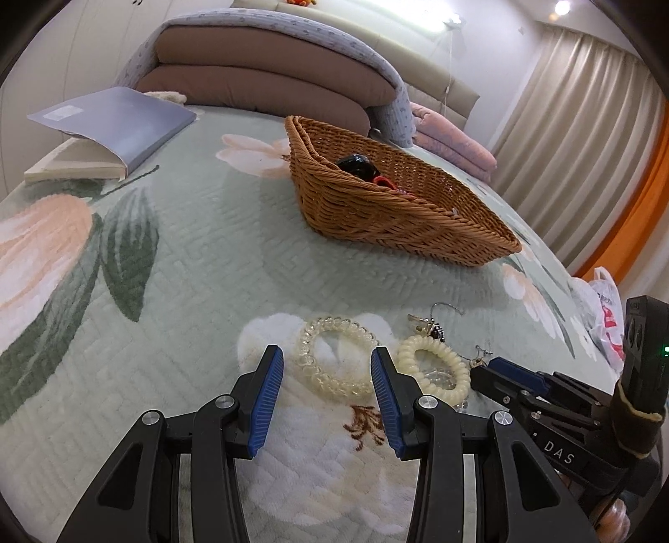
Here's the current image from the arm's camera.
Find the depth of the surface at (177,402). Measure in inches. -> The camera is 3.6 in from the surface at (177,402).
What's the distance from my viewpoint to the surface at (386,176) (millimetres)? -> Depth: 329 mm.
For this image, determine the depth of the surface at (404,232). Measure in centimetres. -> Close to 21.0 cm.
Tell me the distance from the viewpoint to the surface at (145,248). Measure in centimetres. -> That's 13.7 cm.
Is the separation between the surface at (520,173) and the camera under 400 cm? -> Yes
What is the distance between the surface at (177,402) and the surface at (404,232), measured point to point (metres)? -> The distance is about 0.201 m.
